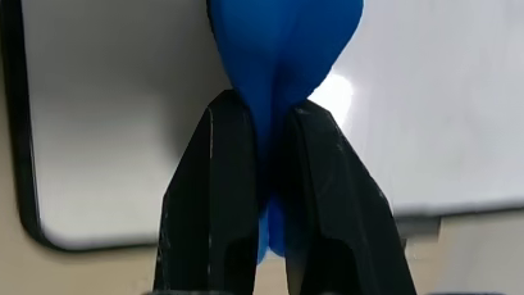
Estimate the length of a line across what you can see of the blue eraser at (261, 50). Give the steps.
Actual span ≈ 2.8 cm
Endpoints: (210, 19), (318, 84)
Span in pixels = √((318 - 210)² + (84 - 19)²) = 126 px
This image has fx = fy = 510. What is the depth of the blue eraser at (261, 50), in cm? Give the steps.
Distance from the camera = focal length · actual span / span in pixels = 510 · 2.8 / 126 = 11.3 cm
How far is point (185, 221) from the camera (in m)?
0.081
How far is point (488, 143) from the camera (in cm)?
15.4
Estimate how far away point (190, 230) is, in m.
0.079
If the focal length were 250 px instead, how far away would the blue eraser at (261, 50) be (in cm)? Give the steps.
Distance from the camera = focal length · actual span / span in pixels = 250 · 2.8 / 126 = 5.6 cm
